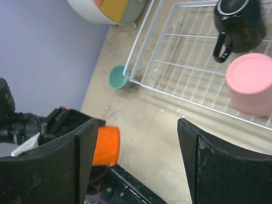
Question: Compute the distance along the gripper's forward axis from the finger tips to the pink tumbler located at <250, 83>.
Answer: 8.3 centimetres

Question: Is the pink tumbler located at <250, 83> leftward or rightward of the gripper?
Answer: right

